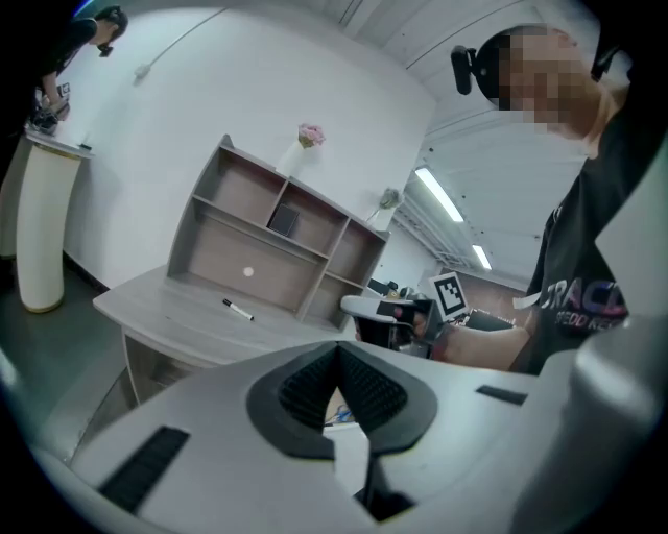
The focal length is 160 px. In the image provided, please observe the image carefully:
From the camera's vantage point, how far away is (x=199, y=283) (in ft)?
1.699

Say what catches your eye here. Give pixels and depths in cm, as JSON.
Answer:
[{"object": "marker", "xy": [237, 309], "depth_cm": 50.1}]

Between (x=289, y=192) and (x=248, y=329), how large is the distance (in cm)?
55.0

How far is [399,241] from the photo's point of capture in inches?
169.06

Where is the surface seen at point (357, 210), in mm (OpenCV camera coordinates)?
(122, -296, 798)

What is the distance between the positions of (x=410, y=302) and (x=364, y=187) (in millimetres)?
765

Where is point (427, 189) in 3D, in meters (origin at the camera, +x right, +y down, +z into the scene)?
(1.620, -1.344, 2.350)

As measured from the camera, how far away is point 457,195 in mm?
2064

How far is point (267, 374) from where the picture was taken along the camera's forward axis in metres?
0.064

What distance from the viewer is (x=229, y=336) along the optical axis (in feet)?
1.219

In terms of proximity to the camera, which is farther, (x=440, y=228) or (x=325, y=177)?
(x=440, y=228)

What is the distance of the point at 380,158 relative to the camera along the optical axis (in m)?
0.784

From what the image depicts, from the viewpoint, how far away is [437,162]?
65.80 inches

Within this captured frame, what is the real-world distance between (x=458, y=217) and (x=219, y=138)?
2752 millimetres

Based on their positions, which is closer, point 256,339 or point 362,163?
point 256,339

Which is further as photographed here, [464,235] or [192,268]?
[464,235]

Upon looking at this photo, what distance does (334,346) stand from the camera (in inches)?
3.99

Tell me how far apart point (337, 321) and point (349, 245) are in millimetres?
409
